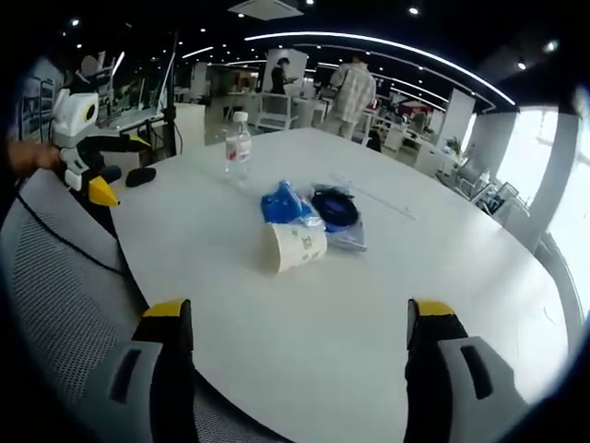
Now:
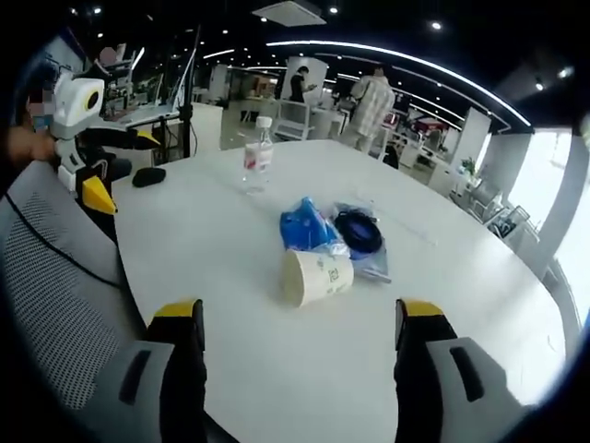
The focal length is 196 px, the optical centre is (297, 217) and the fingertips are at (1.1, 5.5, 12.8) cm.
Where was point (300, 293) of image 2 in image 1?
[278, 260]
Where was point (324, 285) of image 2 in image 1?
[299, 252]
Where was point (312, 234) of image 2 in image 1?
[290, 212]
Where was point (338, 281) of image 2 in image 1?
[312, 248]
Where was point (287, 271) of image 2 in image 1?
[265, 242]
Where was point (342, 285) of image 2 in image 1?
[317, 252]
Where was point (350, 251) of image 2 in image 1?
[326, 224]
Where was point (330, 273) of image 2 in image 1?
[303, 241]
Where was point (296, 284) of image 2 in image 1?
[273, 252]
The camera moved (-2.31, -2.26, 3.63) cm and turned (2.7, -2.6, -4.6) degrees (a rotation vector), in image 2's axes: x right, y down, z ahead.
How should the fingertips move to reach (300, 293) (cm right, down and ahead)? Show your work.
Match in image 1: (278, 260)
Lens distortion: too large to triangulate
Estimated depth ≈ 21.6 cm
Right of the camera ≈ 0.4 cm
Down from the camera ≈ 8.9 cm
From the fingertips = (right, down, depth) - fingertips = (0.4, 8.9, 21.6) - (1.1, 5.5, 12.8) = (-0.7, 3.4, 8.8) cm
Between the fingers? no
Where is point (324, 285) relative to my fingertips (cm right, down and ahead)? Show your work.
Match in image 1: (299, 252)
Lens distortion: too large to triangulate
Estimated depth ≈ 22.7 cm
Right of the camera ≈ 3.3 cm
Down from the camera ≈ 8.3 cm
From the fingertips = (right, down, depth) - fingertips = (3.3, 8.3, 22.7) - (1.1, 5.5, 12.8) = (2.2, 2.8, 9.9) cm
Between the fingers? no
